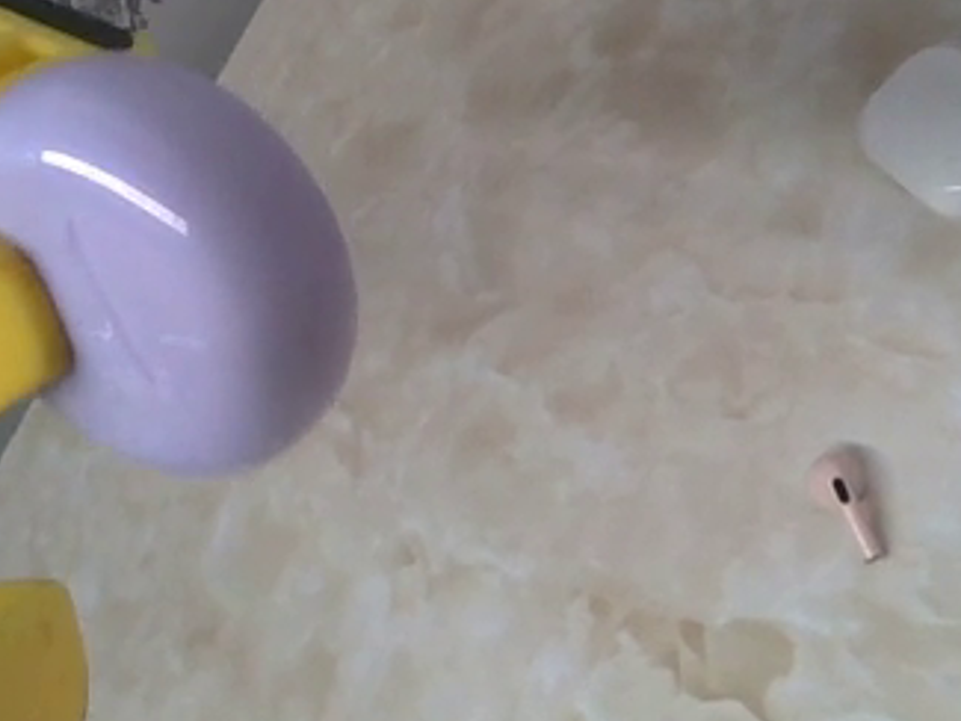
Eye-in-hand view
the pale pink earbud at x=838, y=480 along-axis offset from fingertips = 19.3 cm.
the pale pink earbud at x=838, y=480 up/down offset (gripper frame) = 14.3 cm down.
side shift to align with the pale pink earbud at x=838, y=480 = 8.5 cm to the right.
